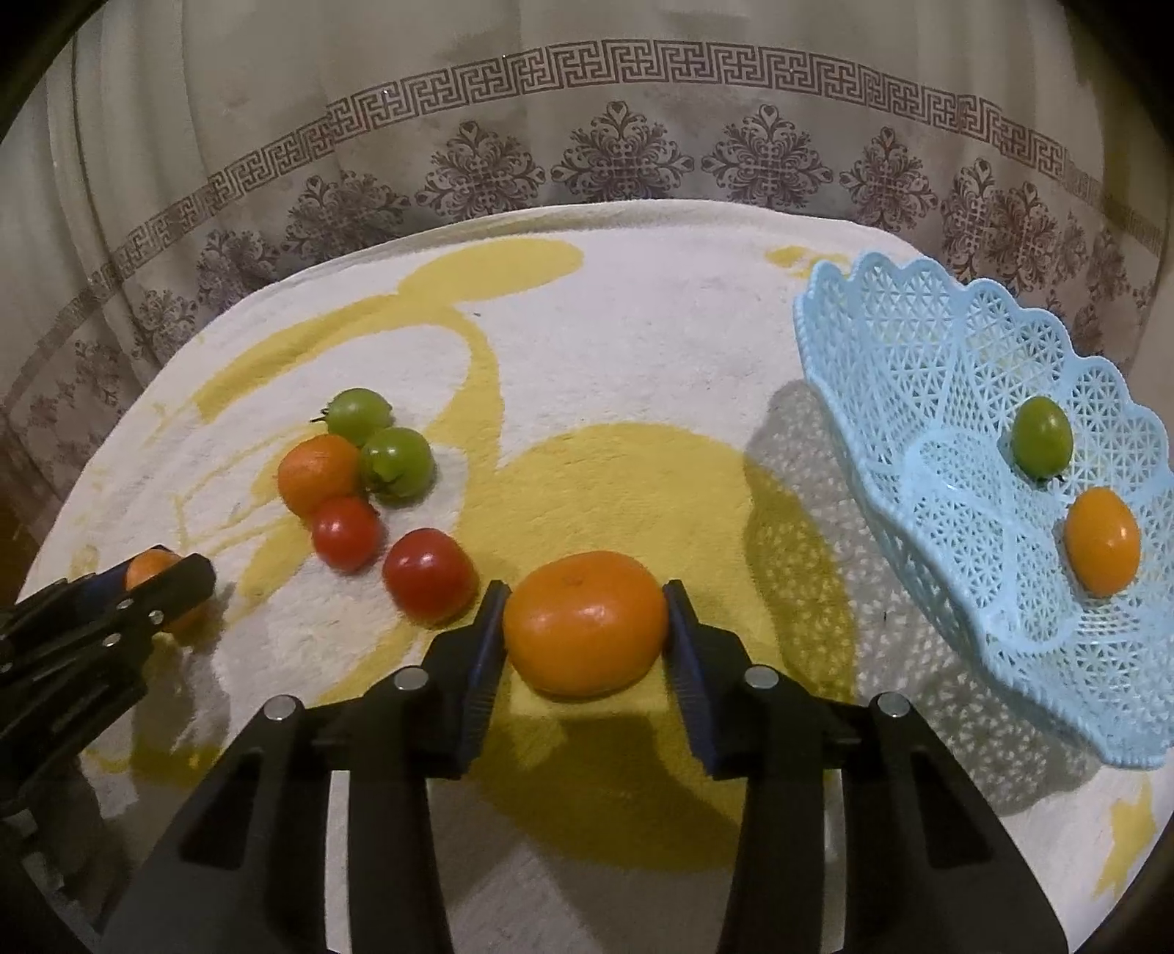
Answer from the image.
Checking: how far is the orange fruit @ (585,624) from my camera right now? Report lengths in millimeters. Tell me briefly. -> I'd say 98 mm.
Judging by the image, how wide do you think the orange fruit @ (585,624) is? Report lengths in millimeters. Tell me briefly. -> My estimate is 40 mm.
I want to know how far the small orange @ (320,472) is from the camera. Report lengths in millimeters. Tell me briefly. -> Estimated at 151 mm.
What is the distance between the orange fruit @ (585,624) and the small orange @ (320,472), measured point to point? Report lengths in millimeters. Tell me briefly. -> About 118 mm apart.
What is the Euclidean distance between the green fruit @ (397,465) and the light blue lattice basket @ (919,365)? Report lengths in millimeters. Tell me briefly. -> Just about 221 mm.
